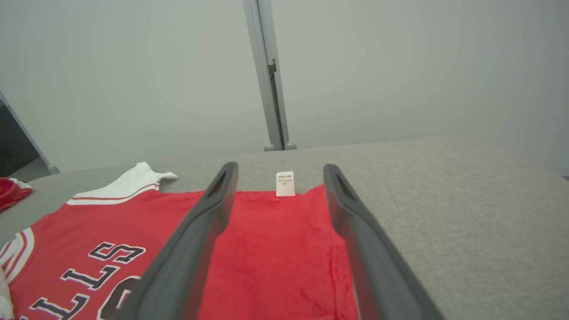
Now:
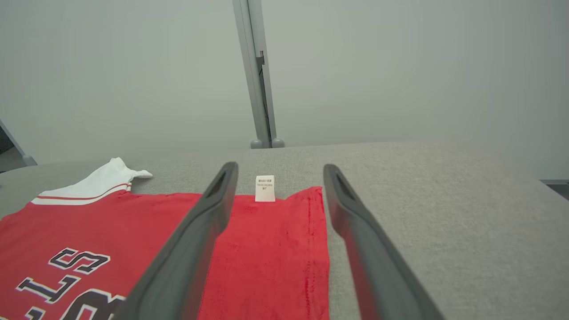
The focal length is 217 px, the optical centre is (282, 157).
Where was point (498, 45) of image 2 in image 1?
[506, 43]
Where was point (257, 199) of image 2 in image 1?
[277, 194]
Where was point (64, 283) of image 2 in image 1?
[104, 272]
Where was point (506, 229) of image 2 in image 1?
[520, 216]
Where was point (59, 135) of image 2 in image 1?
[82, 145]
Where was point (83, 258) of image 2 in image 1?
[121, 250]
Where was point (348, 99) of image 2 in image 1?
[359, 102]
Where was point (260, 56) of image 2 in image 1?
[272, 63]
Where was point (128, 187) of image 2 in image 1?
[156, 187]
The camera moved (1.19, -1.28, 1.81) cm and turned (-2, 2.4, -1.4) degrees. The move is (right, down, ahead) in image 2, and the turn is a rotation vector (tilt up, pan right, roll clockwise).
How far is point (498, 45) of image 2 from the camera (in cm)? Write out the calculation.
Match in image 1: (506, 43)
Lens distortion: too large to triangulate
Depth ≈ 49.7 cm
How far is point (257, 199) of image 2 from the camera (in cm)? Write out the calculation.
Match in image 1: (277, 194)
Lens distortion: small
With the camera's turn undone = (277, 194) rotated by (2, -2.4, 1.4) degrees = (267, 186)
Parallax in y = 186 - 199 = -13 px
Pixels from centre = 186 - 157 = 29 px
Depth = (focal length * move down - pixels from centre * move ahead) / parallax = (217 * (-1.28) - 29 * 1.81) / (-13) = (-277.76 - 52.49) / (-13) = -330.25 / (-13) = 25.4 cm
